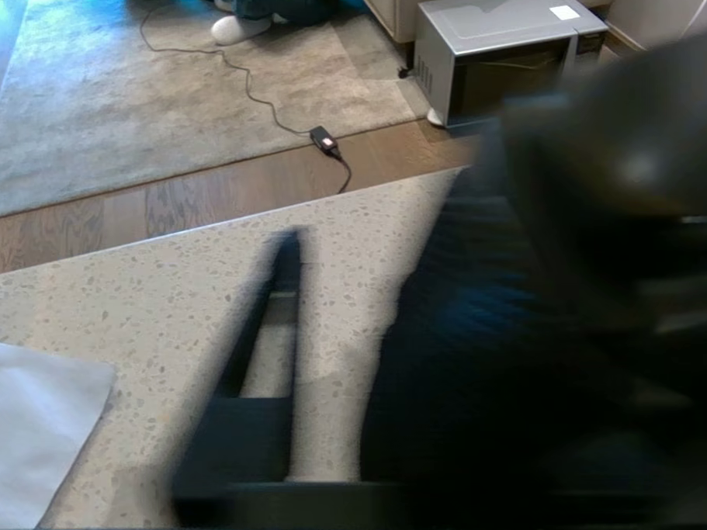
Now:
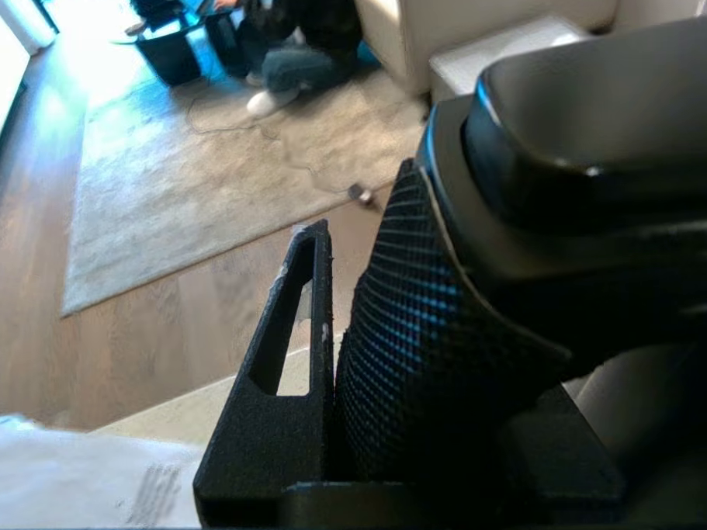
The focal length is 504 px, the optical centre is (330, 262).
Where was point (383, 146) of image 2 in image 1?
[355, 93]
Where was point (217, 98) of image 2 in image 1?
[179, 17]
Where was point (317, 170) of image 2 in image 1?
[280, 107]
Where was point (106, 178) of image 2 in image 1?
[37, 81]
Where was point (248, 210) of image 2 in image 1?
[196, 139]
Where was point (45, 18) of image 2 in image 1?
out of view
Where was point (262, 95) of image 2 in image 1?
[230, 20]
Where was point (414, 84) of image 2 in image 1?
[398, 29]
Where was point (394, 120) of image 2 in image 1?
[370, 69]
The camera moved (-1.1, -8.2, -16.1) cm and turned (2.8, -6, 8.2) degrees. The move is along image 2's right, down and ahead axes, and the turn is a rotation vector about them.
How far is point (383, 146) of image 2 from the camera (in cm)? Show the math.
In image 1: (355, 93)
Lens distortion: small
With the camera's turn undone = (355, 93) rotated by (-2.8, 6, -8.2) degrees = (385, 113)
Shift in y = 113 - 146 = -33 px
Pixels from centre = 113 - 262 = -149 px
Depth = (focal length * move down - pixels from centre * move ahead) / shift = (504 * (-8.2) - (-149) * (-16.1)) / (-33) = (-4132.8 - 2398.9) / (-33) = -6531.7 / (-33) = 197.9 cm
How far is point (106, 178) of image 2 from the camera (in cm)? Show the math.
In image 1: (37, 81)
Lens distortion: small
With the camera's turn undone = (37, 81) rotated by (-2.8, 6, -8.2) degrees = (88, 154)
Shift in y = 154 - 178 = -24 px
Pixels from centre = 154 - 262 = -108 px
Depth = (focal length * move down - pixels from centre * move ahead) / shift = (504 * (-8.2) - (-108) * (-16.1)) / (-24) = (-4132.8 - 1738.8) / (-24) = -5871.6 / (-24) = 244.7 cm
